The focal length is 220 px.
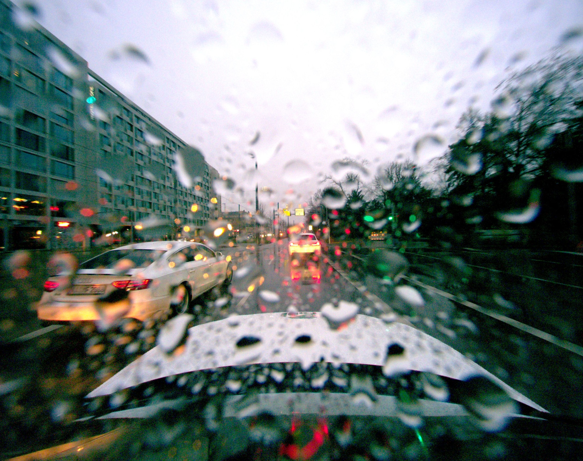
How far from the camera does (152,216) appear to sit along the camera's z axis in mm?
55636

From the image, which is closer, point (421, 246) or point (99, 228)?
point (421, 246)

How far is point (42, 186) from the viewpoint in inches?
1345

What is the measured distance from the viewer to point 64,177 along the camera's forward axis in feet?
122

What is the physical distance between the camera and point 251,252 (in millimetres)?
26489

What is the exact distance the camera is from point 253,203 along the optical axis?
26427 millimetres

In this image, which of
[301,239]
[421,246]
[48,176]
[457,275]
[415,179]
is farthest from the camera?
[415,179]

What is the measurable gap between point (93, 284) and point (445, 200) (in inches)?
1211

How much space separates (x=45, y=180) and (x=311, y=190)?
46063 mm

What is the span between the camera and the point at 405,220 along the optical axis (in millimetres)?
57141

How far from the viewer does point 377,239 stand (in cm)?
3527

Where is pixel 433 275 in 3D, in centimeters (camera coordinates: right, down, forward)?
(434, 143, 686)

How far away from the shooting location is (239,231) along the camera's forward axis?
2628 cm

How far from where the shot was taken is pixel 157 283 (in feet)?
10.8

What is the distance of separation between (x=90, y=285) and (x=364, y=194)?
4614 cm

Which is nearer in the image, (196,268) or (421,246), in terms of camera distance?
(196,268)

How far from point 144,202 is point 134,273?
2436 inches

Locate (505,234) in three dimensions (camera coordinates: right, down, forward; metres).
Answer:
(16.29, 0.39, 16.93)

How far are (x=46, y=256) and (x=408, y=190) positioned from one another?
60468 millimetres

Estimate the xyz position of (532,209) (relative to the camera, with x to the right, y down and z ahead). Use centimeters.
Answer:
(3551, -291, 3269)

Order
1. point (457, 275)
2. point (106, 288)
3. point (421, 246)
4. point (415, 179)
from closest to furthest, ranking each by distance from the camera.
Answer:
1. point (106, 288)
2. point (457, 275)
3. point (421, 246)
4. point (415, 179)

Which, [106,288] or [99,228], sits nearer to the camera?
[106,288]

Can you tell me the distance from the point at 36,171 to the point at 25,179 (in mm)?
1844
